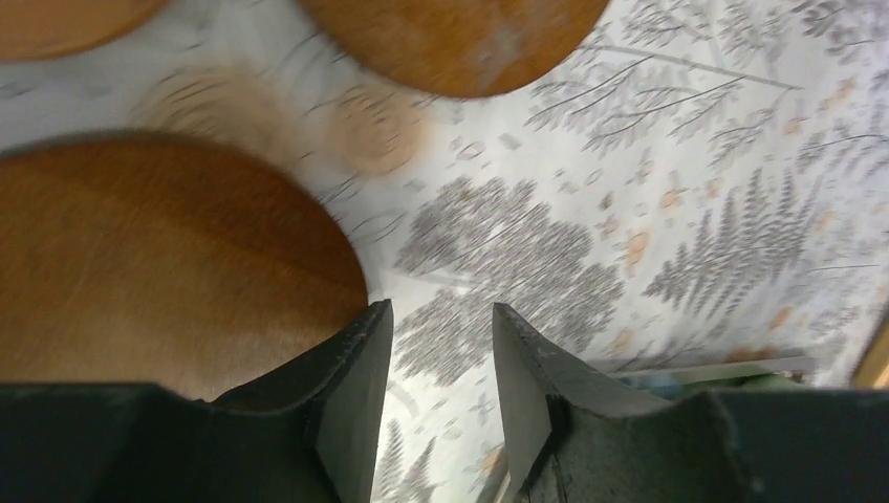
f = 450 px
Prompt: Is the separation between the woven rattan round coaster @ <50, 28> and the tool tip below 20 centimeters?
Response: Yes

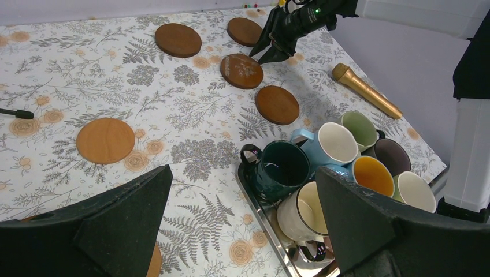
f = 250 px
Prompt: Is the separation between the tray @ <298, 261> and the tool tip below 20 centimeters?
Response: No

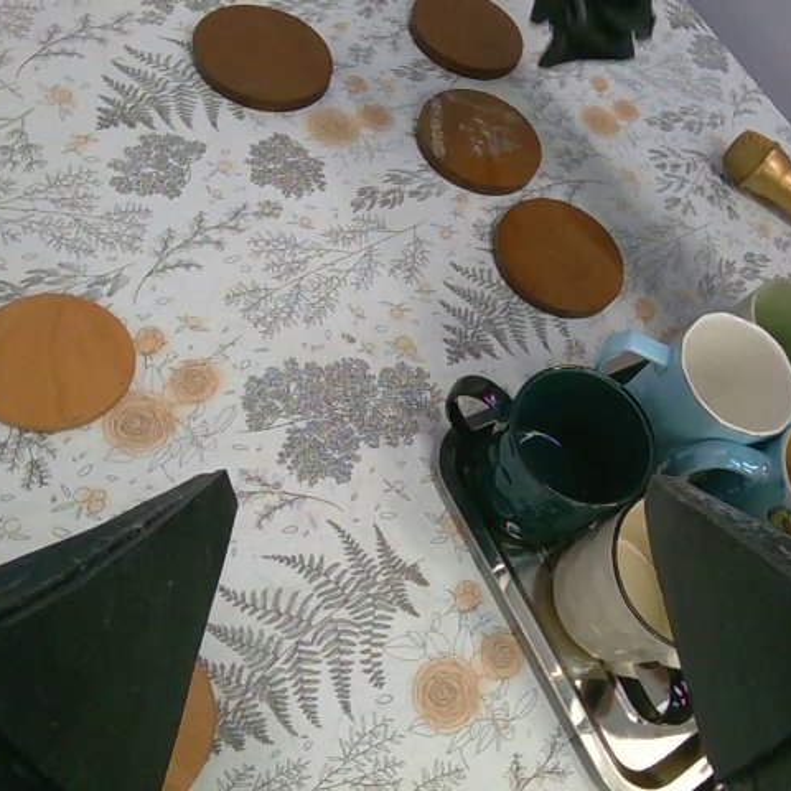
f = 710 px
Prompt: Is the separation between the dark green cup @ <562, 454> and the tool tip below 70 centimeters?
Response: Yes

